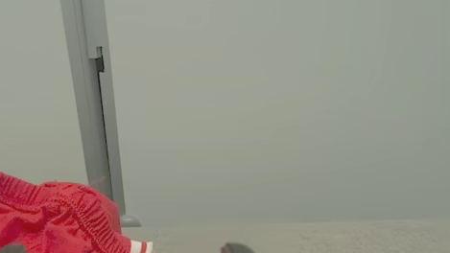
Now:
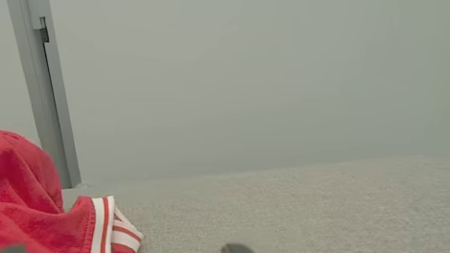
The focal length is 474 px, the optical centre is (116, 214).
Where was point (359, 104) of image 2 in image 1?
[427, 156]
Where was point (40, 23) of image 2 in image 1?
[97, 52]
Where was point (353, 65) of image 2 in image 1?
[424, 115]
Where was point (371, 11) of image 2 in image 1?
[447, 59]
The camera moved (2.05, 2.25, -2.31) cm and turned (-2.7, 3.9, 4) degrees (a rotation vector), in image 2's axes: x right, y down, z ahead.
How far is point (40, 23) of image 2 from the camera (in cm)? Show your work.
Same point in image 1: (97, 52)
Lens distortion: small
With the camera's turn undone = (97, 52) rotated by (2.7, -3.9, -4) degrees = (52, 29)
Shift in x = 52 - 40 = 12 px
Pixels from centre = 52 - 116 = -64 px
Depth = (focal length * move right - pixels from centre * move ahead) / shift = (474 * 2.05 - (-64) * (-2.31)) / 12 = (971.7 - 147.84) / 12 = 823.86 / 12 = 68.7 cm
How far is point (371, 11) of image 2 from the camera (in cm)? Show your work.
Same point in image 1: (447, 59)
Lens distortion: too large to triangulate
Depth by eye: about 62.9 cm
